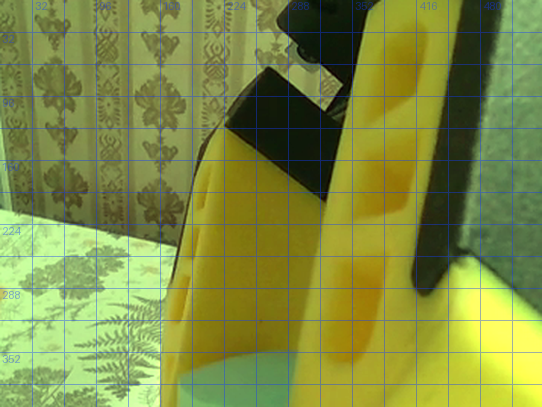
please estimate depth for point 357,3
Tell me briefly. The z-distance from the camera to point 357,3 is 3.9 inches.
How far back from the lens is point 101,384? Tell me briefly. Point 101,384 sits 20.0 inches from the camera.
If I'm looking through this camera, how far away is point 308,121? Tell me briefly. Point 308,121 lies at roughly 5.2 inches from the camera.
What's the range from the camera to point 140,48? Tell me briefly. From the lens, point 140,48 is about 28.8 inches away.
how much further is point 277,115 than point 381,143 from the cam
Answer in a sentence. The distance from the camera to point 277,115 minus the distance to point 381,143 comes out to 3.0 inches.
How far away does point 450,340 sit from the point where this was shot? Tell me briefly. By my estimate, point 450,340 is 1.5 inches from the camera.
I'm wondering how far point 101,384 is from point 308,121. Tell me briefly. The 3D distance between point 308,121 and point 101,384 comes to 17.4 inches.
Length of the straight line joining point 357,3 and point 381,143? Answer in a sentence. The vector from point 357,3 to point 381,143 has a length of 2.1 inches.
